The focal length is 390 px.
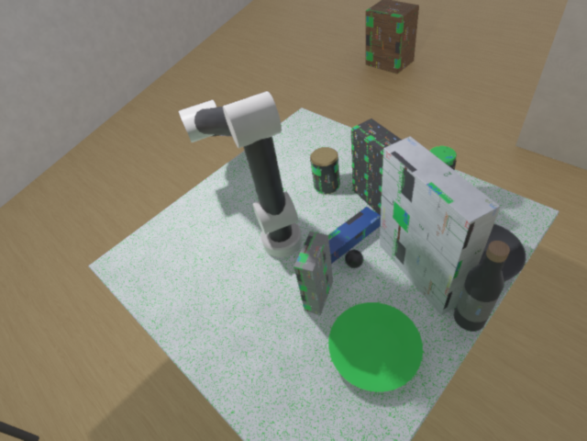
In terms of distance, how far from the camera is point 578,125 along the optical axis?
180.8 centimetres

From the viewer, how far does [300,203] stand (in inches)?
41.50

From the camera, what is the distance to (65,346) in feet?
5.461

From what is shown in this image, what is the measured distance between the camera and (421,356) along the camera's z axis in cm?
72.3

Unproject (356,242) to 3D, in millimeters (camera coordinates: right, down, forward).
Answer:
(150, 51, 930)

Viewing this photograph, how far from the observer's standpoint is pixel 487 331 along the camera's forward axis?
1463 mm

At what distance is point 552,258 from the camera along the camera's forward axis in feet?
5.326

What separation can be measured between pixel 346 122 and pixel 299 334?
185.7cm

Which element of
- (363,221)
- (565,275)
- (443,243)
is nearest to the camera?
(443,243)

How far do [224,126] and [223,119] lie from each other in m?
0.012

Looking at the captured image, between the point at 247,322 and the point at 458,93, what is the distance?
224.0 centimetres

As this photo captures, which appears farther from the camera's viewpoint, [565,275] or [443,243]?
[565,275]

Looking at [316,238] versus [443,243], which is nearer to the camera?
[443,243]

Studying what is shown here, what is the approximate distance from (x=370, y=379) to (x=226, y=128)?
1.773 ft

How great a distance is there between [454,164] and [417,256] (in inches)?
10.32

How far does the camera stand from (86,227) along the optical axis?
2.131m

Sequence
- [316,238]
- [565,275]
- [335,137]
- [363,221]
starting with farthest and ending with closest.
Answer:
[565,275] > [335,137] > [363,221] > [316,238]

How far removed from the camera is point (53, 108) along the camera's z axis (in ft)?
8.139

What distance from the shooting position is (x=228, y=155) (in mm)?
2375

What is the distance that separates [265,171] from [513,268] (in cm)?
55.0

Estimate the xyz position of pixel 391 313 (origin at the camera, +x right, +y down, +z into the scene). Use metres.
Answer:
(0.198, 0.189, 0.794)

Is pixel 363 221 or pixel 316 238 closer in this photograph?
pixel 316 238

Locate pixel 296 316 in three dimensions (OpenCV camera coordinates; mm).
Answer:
(7, 205, 836)
